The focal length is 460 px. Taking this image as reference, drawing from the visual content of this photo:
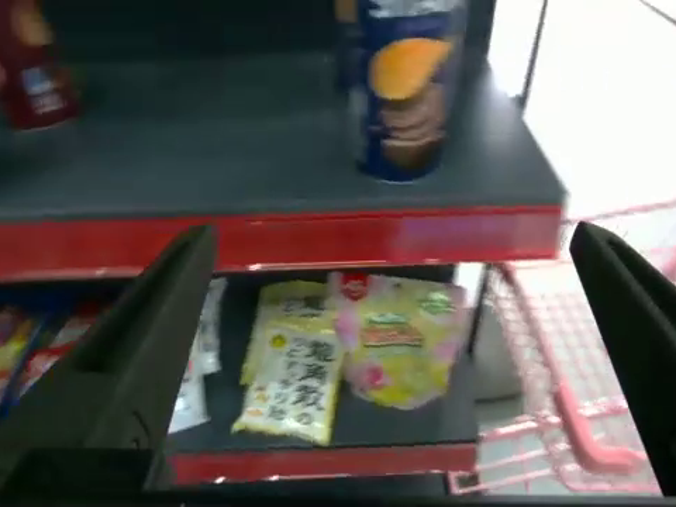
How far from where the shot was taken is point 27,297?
0.792m

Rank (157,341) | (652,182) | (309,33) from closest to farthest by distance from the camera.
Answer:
(157,341)
(309,33)
(652,182)

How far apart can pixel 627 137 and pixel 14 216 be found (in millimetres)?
2382

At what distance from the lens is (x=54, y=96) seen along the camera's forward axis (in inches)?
16.99

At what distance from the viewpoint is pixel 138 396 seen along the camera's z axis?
8.1cm

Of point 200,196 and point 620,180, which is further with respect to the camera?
point 620,180

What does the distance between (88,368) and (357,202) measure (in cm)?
25.4

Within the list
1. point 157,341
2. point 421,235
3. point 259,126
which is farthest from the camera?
point 259,126

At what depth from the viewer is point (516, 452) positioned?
107.7 cm

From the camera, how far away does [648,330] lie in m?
0.090

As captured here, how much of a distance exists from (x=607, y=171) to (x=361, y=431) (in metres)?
1.811

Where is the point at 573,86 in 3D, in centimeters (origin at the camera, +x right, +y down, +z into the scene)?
(121.9, -86.6, 240.7)

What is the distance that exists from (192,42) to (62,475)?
56.3 centimetres

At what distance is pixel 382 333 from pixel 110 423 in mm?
523

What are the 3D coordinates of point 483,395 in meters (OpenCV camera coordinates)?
(0.365, 0.355, 1.180)

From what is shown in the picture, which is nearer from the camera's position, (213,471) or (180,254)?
(180,254)

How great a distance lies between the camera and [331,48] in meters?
0.539

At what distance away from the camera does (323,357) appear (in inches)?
26.97

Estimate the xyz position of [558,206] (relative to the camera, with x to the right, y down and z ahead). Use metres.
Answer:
(0.149, -0.032, 0.315)

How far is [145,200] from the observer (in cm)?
34.7

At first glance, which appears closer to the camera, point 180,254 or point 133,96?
point 180,254

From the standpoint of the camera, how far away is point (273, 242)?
1.083 ft

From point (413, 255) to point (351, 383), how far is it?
0.388 meters
